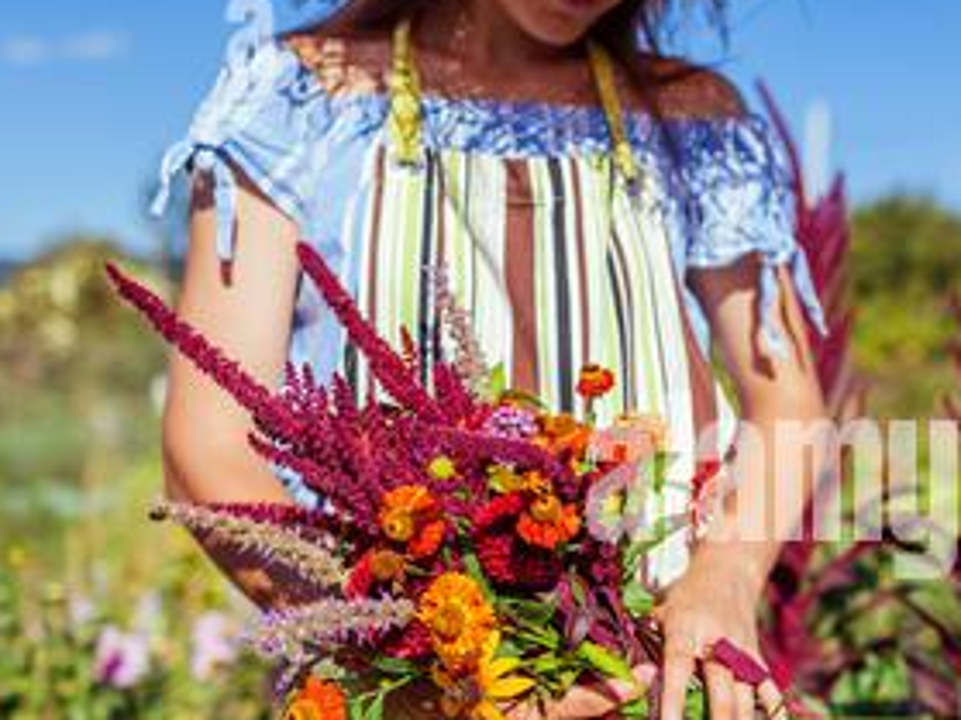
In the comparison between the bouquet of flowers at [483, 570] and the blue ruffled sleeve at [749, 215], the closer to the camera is the bouquet of flowers.
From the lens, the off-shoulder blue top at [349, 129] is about 156.2 centimetres away.
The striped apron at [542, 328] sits 159.5 centimetres from the camera.
